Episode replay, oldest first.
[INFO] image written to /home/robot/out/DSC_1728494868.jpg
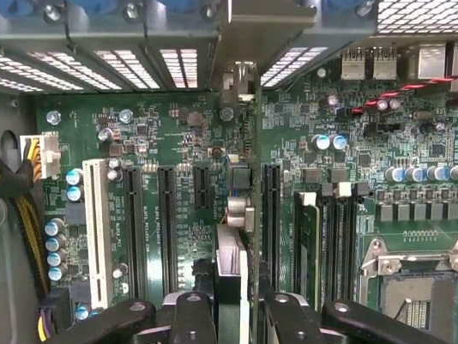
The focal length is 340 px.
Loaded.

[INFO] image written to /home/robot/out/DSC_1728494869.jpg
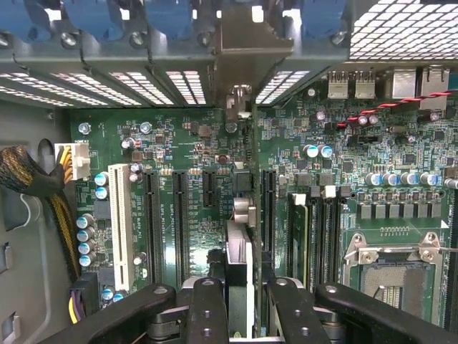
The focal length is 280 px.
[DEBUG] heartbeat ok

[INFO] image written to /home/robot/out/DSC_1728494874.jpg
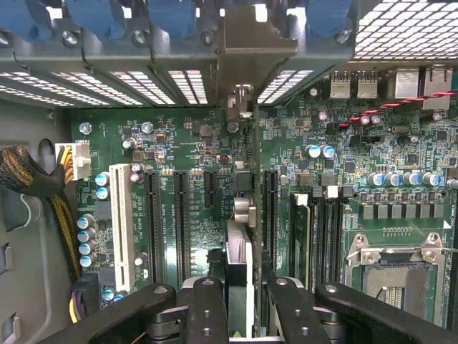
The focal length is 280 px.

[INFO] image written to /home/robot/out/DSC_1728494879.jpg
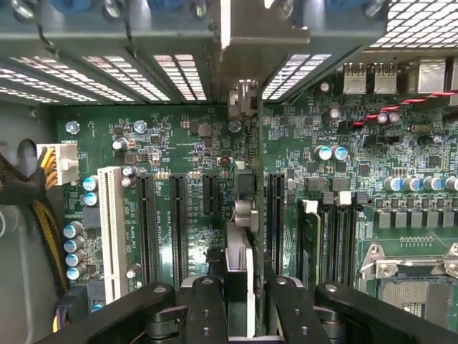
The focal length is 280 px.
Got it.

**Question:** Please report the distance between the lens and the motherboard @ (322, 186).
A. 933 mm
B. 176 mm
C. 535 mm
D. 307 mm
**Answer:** B

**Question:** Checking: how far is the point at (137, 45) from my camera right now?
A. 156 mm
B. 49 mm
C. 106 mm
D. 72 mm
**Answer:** D

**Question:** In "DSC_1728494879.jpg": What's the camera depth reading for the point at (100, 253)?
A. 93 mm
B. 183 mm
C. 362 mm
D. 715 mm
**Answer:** B

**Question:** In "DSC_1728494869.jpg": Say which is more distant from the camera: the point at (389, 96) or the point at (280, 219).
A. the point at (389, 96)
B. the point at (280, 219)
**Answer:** B

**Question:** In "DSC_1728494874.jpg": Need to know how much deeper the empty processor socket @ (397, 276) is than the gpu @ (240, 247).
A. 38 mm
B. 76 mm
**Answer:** B

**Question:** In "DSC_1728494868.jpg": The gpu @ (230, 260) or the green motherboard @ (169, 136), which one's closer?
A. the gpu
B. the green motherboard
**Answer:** A

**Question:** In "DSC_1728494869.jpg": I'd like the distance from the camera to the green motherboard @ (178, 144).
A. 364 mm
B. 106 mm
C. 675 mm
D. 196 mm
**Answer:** D

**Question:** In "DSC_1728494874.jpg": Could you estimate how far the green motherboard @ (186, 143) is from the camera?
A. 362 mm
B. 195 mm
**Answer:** B

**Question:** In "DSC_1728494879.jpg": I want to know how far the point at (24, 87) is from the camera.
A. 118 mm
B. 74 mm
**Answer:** A

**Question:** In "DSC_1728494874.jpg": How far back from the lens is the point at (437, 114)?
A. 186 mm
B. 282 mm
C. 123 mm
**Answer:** A

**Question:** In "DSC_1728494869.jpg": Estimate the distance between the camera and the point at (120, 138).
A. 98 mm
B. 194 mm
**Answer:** B

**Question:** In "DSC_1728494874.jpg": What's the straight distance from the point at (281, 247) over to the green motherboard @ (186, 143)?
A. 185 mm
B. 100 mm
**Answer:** B

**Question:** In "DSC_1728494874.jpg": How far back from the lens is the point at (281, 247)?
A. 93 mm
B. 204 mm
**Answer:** B

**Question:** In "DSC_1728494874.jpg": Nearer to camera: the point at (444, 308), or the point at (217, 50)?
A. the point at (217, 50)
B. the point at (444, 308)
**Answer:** A

